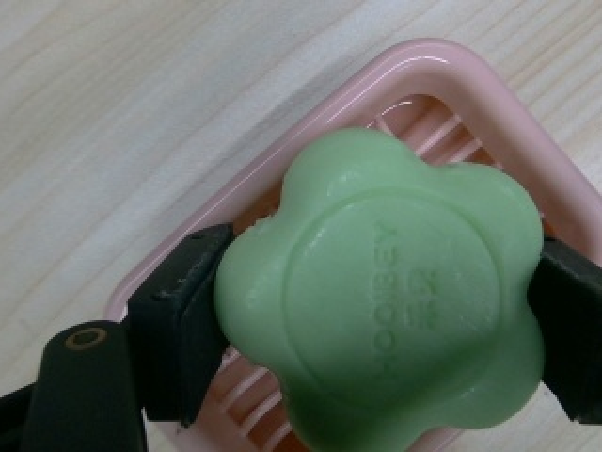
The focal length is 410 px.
Q: Find the distance between the green flower-shaped soap seen at 384,296 and the camera. (in centimeters)
A: 7.0cm
Q: Estimate how far from the lens the pink soap dish seen at 535,161 is. (in centimeters)
A: 10.2cm
Q: Which of point 140,59 or point 375,127 is the shorter distance from the camera?
A: Point 375,127
Q: please estimate depth for point 305,307
(in centimeters)
A: 7.1cm
Q: How far back from the lens is point 273,123? (in centimeters)
A: 13.5cm
